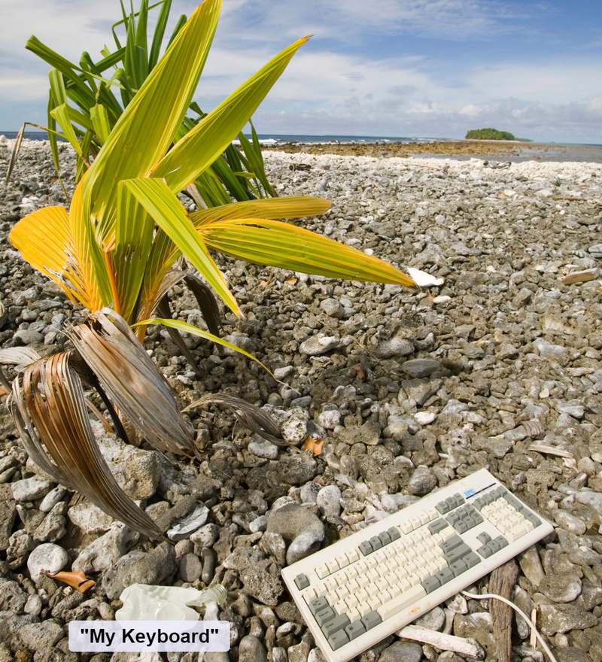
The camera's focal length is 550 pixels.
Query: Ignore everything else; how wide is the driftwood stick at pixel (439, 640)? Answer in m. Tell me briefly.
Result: I'd say 0.029 metres.
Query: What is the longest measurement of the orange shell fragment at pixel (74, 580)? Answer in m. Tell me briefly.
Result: It measures roughly 0.086 metres.
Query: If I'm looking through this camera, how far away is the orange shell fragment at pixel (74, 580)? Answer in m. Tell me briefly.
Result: Its depth is about 1.036 metres.
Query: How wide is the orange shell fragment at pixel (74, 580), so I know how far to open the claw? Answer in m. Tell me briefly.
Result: Probably around 0.034 metres.
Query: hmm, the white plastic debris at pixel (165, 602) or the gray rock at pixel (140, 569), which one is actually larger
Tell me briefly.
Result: It'd be the white plastic debris.
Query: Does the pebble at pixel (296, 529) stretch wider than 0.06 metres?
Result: Yep.
